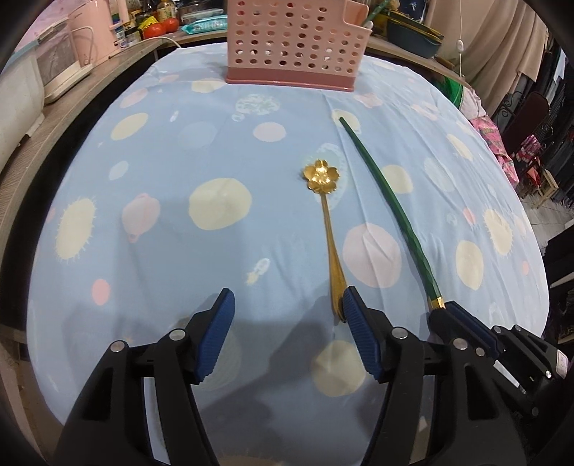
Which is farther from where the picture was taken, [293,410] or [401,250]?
[401,250]

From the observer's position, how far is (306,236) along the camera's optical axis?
0.488ft

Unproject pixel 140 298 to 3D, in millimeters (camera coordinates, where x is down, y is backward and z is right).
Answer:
(43, -116, -96)

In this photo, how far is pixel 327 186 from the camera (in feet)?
0.55

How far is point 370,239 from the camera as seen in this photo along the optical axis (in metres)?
0.15

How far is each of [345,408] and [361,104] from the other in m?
0.31

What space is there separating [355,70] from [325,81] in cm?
4.9

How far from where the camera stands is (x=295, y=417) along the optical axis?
9.4cm

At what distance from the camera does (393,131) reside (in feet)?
0.72

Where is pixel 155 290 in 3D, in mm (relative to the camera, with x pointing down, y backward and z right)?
(37, -120, -85)

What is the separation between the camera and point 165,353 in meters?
0.06

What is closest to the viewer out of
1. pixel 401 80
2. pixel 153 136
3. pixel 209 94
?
pixel 153 136

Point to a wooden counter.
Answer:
(89, 82)

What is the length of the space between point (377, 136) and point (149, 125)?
0.838ft

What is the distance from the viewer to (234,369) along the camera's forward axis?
105mm

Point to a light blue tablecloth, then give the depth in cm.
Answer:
(150, 172), 16.2 cm

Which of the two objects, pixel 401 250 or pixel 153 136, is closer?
pixel 401 250

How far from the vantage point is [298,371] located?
0.355ft

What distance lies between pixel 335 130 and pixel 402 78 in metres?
0.34
